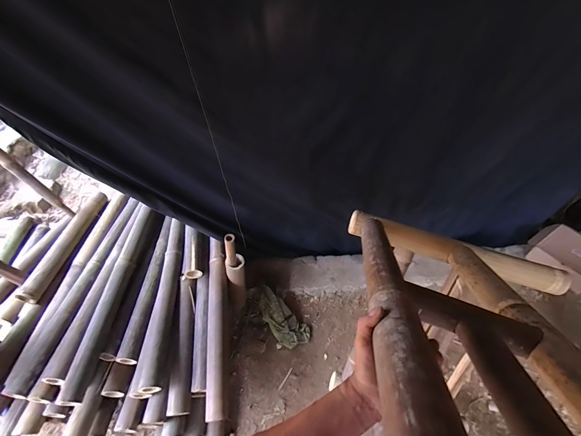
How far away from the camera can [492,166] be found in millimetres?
1231

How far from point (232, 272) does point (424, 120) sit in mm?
893

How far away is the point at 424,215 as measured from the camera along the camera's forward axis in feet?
4.64

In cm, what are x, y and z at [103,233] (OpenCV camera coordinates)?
(-89.6, 7.3, 137.4)

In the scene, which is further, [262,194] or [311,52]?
[262,194]

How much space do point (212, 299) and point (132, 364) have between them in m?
0.34

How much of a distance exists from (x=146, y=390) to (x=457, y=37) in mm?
1394

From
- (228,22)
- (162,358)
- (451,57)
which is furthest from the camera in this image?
(162,358)

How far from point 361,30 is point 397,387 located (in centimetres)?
88.5

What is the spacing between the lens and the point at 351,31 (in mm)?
822

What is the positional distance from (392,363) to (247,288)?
1189 mm

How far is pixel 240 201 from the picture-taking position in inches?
44.94

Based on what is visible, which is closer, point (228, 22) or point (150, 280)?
point (228, 22)

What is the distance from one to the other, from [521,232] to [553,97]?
87.7 cm

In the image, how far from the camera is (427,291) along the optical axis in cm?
49.6

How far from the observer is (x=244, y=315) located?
55.54 inches

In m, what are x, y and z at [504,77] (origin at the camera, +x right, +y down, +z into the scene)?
(0.659, -0.431, 0.881)

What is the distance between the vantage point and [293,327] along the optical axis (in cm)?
134.1

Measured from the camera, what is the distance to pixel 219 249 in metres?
1.25

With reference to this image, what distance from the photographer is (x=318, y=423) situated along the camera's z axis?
0.34 m

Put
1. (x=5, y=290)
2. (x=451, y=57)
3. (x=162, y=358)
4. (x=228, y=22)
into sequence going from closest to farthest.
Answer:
1. (x=228, y=22)
2. (x=451, y=57)
3. (x=162, y=358)
4. (x=5, y=290)

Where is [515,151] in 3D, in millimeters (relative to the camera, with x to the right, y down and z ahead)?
(925, -275, 1179)

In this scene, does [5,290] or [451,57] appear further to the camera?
[5,290]
